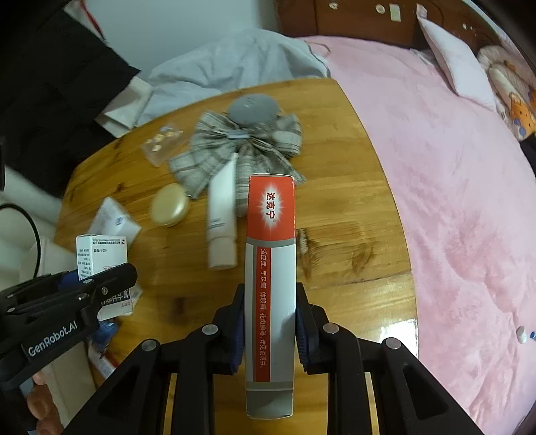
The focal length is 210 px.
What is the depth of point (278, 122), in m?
0.20
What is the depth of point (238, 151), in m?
0.21
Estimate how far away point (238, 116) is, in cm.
21.6
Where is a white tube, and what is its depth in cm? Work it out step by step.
Position in the image: (222, 203)
Edges: (207, 211), (235, 211)
Size in pixels = 235 - 207 = 28 px
Actual size: about 2.7 cm
Depth = focal length * actual size / size in pixels = 210 * 2.7 / 28 = 20.2 cm
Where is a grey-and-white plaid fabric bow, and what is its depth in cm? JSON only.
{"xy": [263, 147], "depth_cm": 20.2}
